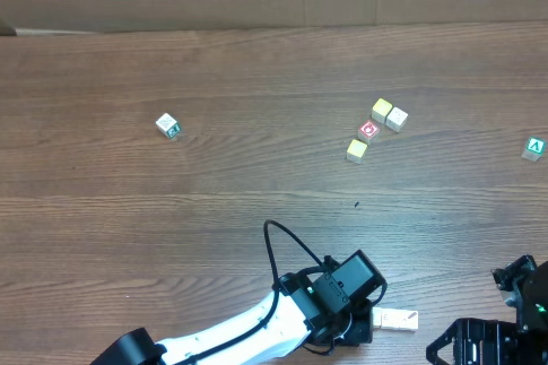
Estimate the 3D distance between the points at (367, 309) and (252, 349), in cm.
28.3
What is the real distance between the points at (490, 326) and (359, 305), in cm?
28.7
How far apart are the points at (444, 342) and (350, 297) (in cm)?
16.4
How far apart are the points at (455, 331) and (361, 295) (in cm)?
18.3
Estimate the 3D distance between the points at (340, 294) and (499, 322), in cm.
21.4
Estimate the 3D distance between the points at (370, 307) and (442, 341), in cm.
22.5
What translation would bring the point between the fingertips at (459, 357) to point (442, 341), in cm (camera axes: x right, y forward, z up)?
-3.1, -5.1, 3.2
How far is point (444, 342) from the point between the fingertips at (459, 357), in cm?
7.2
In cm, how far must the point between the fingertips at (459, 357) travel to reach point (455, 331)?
9.9
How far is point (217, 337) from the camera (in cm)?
49.2
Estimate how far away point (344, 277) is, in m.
0.655
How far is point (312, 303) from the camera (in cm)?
60.0
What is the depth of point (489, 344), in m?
0.498
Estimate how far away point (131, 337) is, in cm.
43.8
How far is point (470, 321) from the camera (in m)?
0.505
